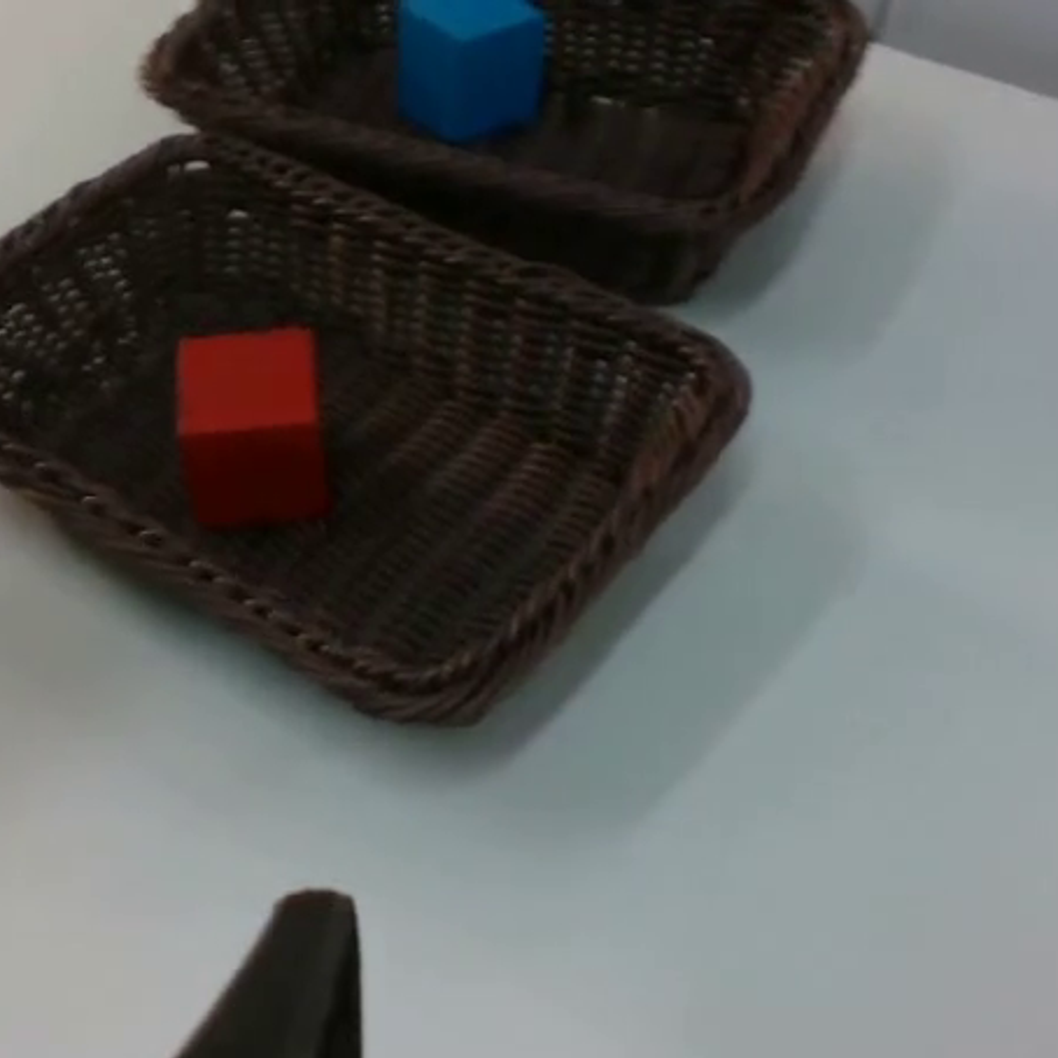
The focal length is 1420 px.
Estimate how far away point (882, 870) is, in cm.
43.4
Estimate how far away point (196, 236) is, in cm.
60.7
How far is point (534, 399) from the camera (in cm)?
54.4
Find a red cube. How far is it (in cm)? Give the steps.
Position in the image: (248, 385)
Endpoints: (242, 334), (257, 523)
Size in the image = √((257 − 242)² + (523 − 334)²) = 190 px
Actual size ≈ 6.8 cm
Distance from the camera = focal length × actual size ÷ size in the image = 1420 × 6.8 ÷ 190 = 50.8 cm
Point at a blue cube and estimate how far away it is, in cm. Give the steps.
Position in the image: (471, 52)
Endpoints: (399, 71), (544, 71)
Size in the image = 544 − 399 = 145 px
Actual size ≈ 6.8 cm
Distance from the camera = focal length × actual size ÷ size in the image = 1420 × 6.8 ÷ 145 = 66.6 cm
